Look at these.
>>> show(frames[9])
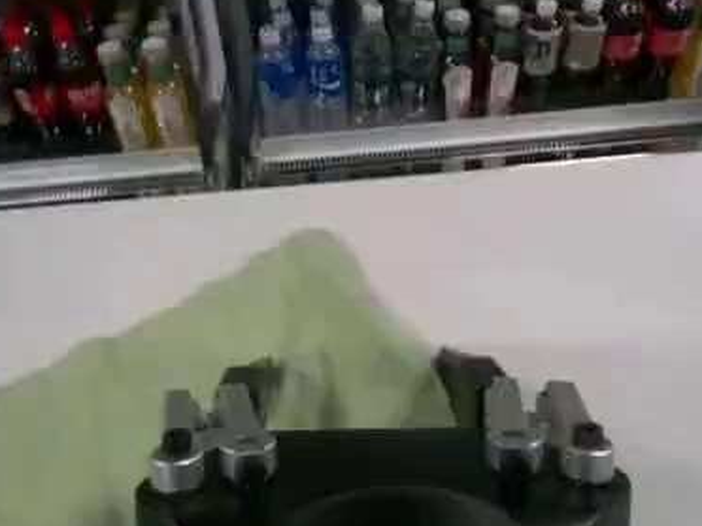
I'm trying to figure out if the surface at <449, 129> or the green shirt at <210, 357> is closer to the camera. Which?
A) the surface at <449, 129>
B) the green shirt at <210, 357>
B) the green shirt at <210, 357>
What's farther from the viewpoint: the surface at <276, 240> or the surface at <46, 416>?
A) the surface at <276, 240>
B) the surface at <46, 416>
A) the surface at <276, 240>
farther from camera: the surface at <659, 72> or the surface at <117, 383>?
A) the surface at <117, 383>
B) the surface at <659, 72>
B) the surface at <659, 72>
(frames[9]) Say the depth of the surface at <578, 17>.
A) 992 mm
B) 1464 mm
A) 992 mm
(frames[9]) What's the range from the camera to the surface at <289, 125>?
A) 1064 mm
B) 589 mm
A) 1064 mm
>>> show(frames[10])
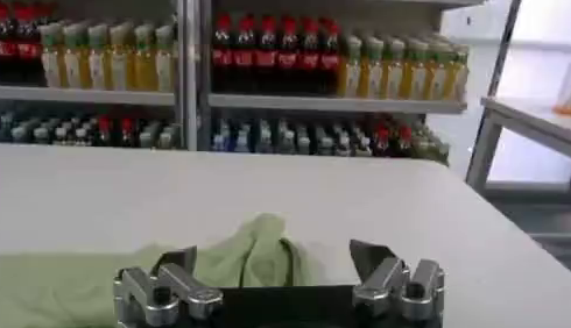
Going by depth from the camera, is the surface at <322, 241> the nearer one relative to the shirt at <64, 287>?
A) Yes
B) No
B) No
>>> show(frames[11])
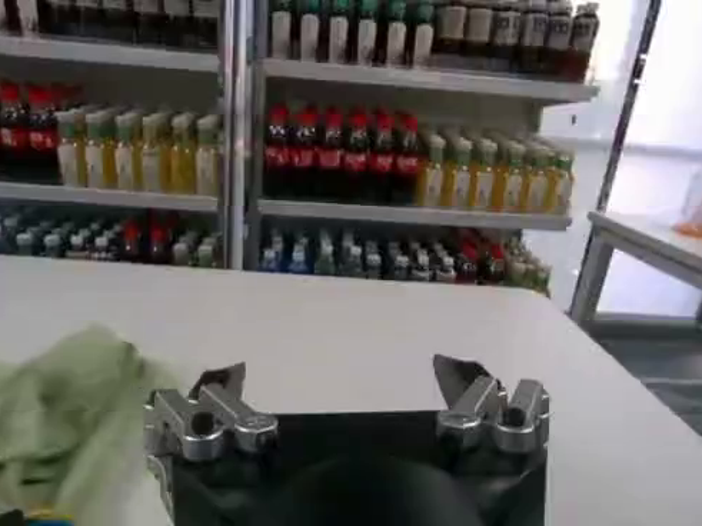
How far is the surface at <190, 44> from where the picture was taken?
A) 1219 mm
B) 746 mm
A) 1219 mm
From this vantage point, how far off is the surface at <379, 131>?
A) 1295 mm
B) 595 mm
A) 1295 mm
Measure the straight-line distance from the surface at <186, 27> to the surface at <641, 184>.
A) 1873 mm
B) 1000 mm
A) 1873 mm
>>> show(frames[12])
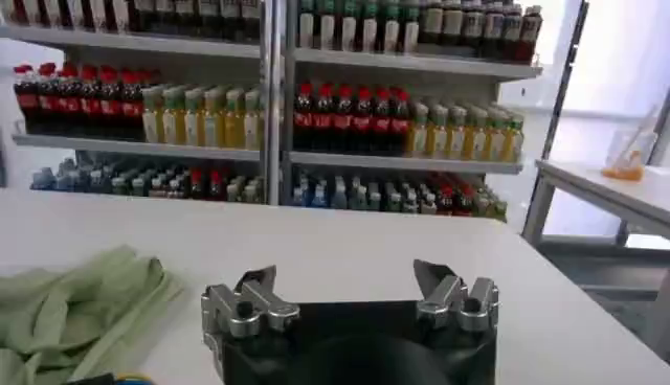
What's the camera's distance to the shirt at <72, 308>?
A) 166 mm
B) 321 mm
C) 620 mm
B) 321 mm
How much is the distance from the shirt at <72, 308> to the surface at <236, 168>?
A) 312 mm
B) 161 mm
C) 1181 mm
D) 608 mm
C) 1181 mm
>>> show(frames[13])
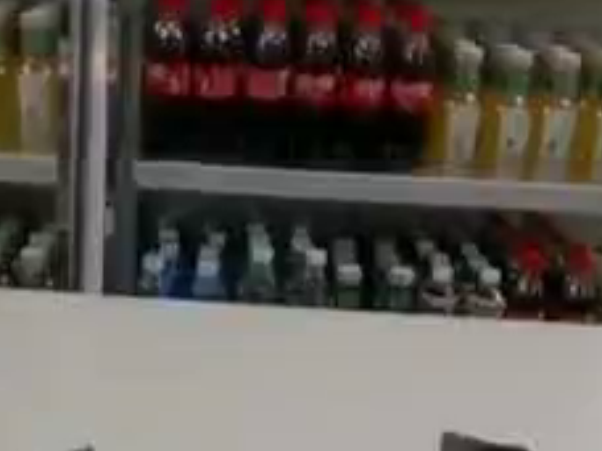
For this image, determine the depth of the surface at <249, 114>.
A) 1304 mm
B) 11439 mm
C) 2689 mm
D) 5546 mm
A) 1304 mm
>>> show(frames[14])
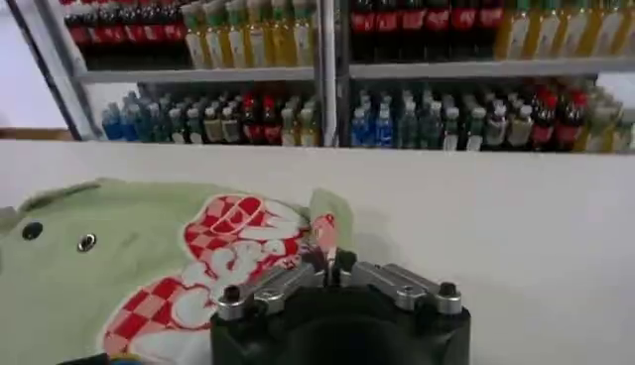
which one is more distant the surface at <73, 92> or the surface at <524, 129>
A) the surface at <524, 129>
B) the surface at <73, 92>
B) the surface at <73, 92>
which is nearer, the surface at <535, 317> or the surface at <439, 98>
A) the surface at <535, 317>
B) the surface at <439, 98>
A) the surface at <535, 317>
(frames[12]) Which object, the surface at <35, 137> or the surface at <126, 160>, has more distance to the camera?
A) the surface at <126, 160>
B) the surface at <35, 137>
A) the surface at <126, 160>
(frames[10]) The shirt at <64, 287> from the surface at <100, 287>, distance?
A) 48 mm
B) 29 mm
B) 29 mm
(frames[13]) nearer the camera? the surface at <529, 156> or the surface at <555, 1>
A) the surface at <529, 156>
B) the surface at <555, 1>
A) the surface at <529, 156>
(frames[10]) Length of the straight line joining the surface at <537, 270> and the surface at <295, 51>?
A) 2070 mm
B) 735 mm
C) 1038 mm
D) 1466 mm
C) 1038 mm
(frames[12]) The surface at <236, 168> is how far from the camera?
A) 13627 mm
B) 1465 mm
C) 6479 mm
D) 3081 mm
B) 1465 mm
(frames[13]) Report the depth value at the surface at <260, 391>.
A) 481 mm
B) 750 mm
A) 481 mm
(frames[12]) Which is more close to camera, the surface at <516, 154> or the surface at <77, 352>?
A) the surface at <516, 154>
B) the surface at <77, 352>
B) the surface at <77, 352>
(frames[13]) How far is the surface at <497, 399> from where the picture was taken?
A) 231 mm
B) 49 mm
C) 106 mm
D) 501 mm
D) 501 mm
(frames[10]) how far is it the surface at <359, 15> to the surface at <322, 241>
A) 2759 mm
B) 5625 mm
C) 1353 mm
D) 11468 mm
C) 1353 mm
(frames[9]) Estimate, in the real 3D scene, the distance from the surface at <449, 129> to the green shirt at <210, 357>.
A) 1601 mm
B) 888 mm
B) 888 mm
